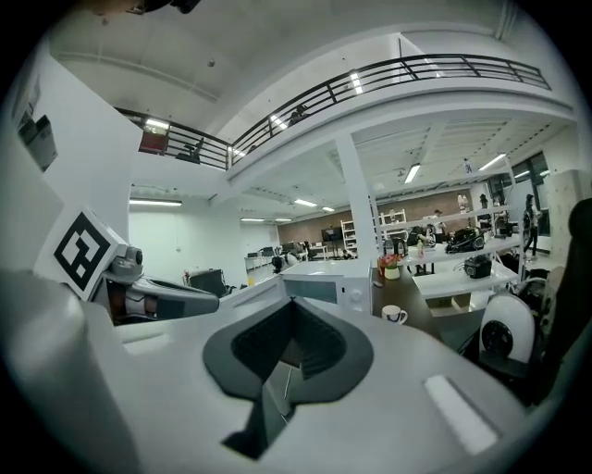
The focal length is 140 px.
1. camera to the spot at pixel (240, 253) distance pls
No need to be exact.
402cm
2. Which one is less deep in the scene, the spot at pixel (244, 186) or the cup at (393, 315)?
the cup at (393, 315)
3. What's the distance to the spot at pixel (388, 169) from the camera position? No need to be exact.
287cm
4. quick q: the spot at pixel (335, 153) under 100cm from the cam? Yes or no?
no
5. Distance, the cup at (393, 315) to the spot at pixel (302, 169)? No need to be exact.
278cm
6. What depth does the camera see the spot at pixel (285, 144) at? No need to be exact.
183cm
